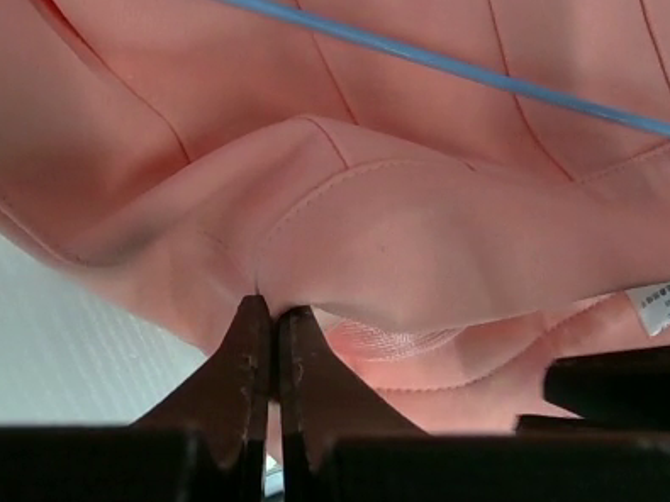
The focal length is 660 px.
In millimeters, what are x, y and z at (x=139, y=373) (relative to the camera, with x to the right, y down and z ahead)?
(-60, 37, 200)

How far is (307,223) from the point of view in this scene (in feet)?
0.477

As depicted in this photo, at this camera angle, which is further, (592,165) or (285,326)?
(592,165)

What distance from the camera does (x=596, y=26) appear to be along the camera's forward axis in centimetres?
17.9

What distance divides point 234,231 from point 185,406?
0.070 m

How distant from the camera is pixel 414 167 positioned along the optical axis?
159mm

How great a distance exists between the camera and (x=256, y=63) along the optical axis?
16.3cm

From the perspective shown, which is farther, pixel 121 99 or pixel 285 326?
pixel 121 99

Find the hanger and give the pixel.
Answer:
[450, 65]

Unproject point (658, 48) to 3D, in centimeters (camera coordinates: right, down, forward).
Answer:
(8.8, -5.6, 18.6)

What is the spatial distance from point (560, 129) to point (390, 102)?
5.1 centimetres

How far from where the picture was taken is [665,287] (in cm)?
20.6

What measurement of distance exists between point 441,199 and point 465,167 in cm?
1.6

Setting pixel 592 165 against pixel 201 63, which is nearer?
pixel 201 63

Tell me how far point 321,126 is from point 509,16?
60 millimetres

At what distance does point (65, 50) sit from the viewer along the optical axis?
144 millimetres

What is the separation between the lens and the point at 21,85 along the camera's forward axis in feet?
0.462

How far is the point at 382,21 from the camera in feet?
0.544
